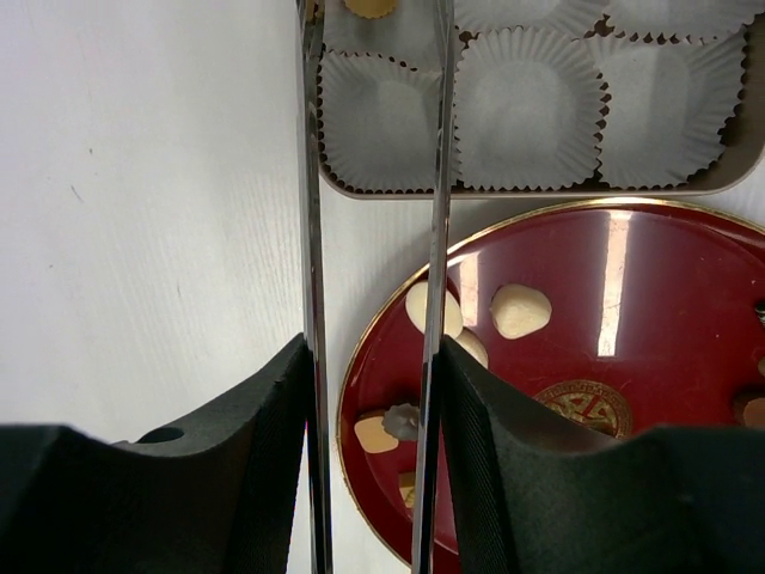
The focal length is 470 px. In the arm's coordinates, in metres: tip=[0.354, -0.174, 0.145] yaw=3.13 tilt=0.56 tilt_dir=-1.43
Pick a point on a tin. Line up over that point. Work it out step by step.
Tin: at (538, 190)
Going straight down, the gripper lands at: (396, 249)
Error right in the picture ≈ 0.069 m
Error up in the picture ≈ 0.039 m
Picture right, in the arm's axes = (cos(yaw), sin(yaw)) = (cos(3.13), sin(3.13)) = (-1.000, 0.012)
Picture up, in the arm's axes = (-sin(yaw), cos(yaw)) = (-0.012, -1.000)
Move = error right × picture right + error up × picture up = 0.069 × (-1.000, 0.012) + 0.039 × (-0.012, -1.000) = (-0.069, -0.038) m
Goal = tip + move = (0.354, -0.174) + (-0.069, -0.038) = (0.285, -0.212) m
Length of the move = √((-0.069)² + (-0.038)²) = 0.079 m
Already lined up (within 0.02 m)? 0.079 ≥ 0.02, so no
